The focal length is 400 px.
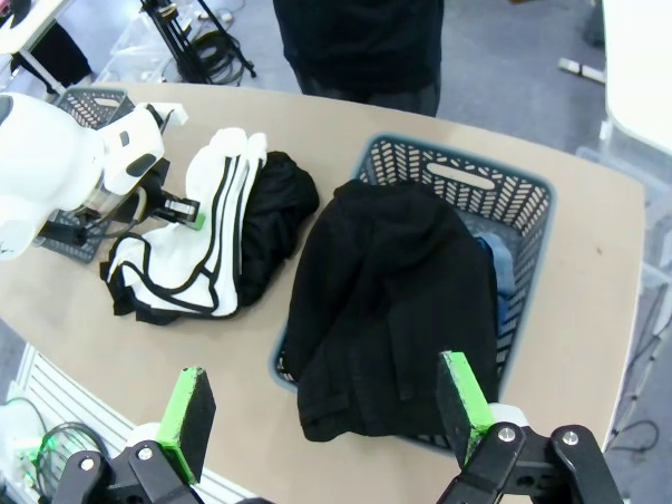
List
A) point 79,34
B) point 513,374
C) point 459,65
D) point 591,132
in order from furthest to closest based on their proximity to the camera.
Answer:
point 79,34 → point 459,65 → point 591,132 → point 513,374

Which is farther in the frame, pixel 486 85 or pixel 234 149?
pixel 486 85

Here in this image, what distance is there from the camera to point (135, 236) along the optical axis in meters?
0.553

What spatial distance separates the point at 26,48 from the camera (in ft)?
3.738

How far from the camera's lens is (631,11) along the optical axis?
24.91 inches

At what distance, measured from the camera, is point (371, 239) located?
1.111 feet

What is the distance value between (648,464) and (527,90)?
5.349 ft

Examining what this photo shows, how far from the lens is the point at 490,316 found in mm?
340

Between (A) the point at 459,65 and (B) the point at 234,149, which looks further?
(A) the point at 459,65

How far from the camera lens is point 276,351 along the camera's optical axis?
1.293 feet

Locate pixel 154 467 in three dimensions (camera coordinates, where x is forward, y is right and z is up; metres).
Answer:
(0.083, -0.045, -0.053)

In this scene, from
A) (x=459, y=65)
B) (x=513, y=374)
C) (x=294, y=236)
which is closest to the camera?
(x=513, y=374)

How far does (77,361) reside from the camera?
57.6cm

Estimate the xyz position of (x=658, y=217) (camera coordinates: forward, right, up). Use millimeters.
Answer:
(820, 839, 98)

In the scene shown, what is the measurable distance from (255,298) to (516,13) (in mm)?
2129

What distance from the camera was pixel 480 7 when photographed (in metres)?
1.828

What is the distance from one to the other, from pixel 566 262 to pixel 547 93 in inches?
57.83

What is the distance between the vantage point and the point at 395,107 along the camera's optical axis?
2.568 ft

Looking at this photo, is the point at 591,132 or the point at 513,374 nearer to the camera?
the point at 513,374

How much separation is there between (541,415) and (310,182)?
1.422 feet

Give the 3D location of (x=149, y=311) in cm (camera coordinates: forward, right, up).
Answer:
(54.8, -27.3, -8.5)

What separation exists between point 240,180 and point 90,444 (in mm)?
634

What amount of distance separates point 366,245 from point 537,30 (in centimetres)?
206.2
